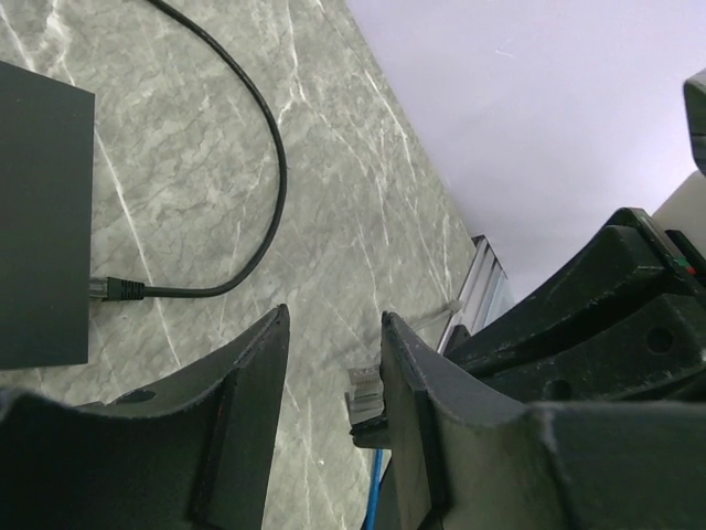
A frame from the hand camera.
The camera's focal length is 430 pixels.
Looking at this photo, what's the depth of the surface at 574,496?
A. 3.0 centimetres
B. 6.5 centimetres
A
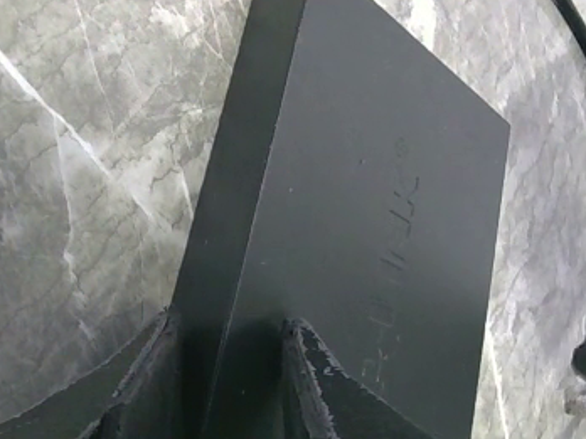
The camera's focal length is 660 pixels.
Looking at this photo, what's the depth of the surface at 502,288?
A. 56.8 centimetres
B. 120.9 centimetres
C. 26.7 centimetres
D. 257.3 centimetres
C
